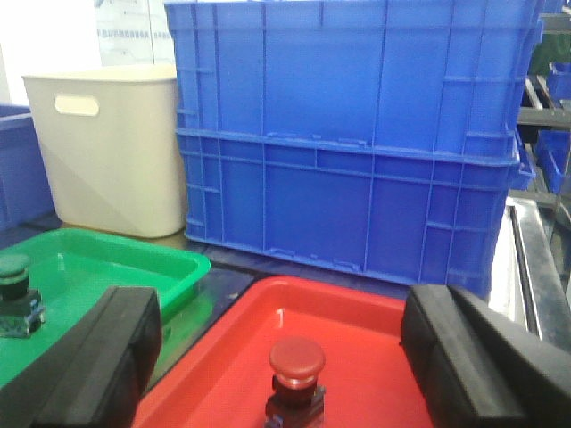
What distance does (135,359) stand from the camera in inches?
3.60

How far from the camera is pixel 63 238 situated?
605 millimetres

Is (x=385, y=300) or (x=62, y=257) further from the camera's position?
(x=62, y=257)

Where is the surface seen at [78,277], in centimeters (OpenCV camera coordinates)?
(-25.8, 9.5, 54.8)

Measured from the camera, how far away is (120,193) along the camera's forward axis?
0.634 meters

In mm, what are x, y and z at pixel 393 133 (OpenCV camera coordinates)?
(116, -74, 485)

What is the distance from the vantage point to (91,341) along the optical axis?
9.0 cm

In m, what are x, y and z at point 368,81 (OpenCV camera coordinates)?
(0.089, -0.129, 0.478)

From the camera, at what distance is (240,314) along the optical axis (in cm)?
42.8

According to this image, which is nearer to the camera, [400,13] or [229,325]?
[229,325]

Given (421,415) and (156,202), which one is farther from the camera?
(156,202)

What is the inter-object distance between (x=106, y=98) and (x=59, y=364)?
1.829 feet

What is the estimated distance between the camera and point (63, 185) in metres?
0.671

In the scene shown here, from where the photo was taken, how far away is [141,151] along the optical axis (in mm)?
601

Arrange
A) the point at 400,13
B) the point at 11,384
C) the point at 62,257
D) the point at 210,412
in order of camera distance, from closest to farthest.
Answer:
the point at 11,384 < the point at 210,412 < the point at 400,13 < the point at 62,257

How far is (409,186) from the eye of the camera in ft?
1.617

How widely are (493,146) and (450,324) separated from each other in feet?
1.304

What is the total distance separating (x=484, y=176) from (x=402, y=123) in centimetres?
10.0

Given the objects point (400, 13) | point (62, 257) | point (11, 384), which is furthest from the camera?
point (62, 257)

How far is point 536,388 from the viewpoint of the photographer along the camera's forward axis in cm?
7.6

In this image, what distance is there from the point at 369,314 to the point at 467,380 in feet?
1.235

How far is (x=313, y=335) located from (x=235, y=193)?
22.9 cm

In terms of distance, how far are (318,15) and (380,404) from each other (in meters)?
0.385
